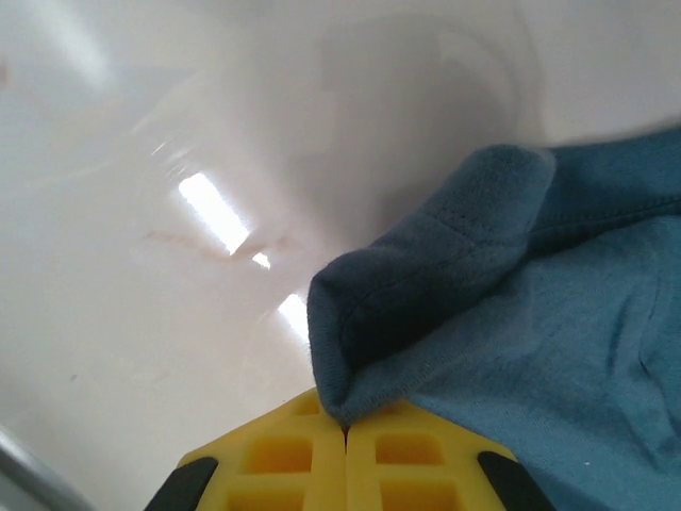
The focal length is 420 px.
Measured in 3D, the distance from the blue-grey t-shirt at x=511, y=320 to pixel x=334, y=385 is 4.6 cm.
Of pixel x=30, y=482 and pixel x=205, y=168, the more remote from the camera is pixel x=30, y=482.
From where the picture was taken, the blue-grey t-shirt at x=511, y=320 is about 10.0 cm away.
